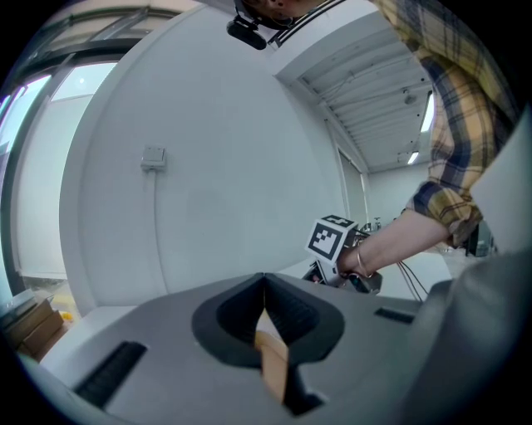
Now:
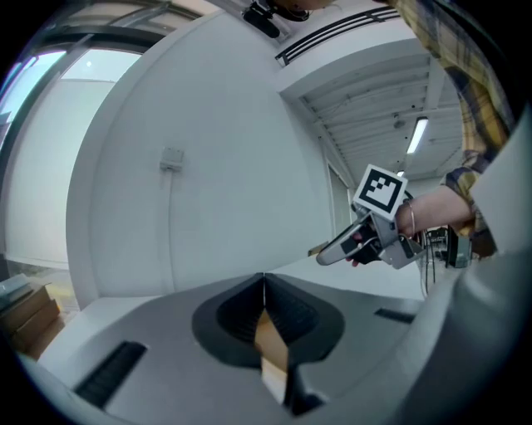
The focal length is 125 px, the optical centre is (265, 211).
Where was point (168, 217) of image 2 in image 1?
[154, 221]
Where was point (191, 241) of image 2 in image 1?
[181, 244]
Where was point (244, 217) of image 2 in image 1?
[241, 212]
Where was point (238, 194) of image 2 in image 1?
[233, 188]
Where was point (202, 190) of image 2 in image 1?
[189, 187]
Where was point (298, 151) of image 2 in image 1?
[301, 135]
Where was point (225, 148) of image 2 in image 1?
[214, 138]
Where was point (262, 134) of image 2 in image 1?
[257, 120]
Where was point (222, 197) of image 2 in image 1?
[213, 193]
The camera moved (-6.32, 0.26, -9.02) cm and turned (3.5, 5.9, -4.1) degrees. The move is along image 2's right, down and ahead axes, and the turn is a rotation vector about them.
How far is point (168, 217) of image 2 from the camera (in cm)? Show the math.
In image 1: (154, 221)
Lens distortion: too large to triangulate
Depth: about 40.5 cm
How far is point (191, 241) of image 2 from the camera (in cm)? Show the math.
In image 1: (181, 244)
Lens distortion: too large to triangulate
Depth: about 45.6 cm
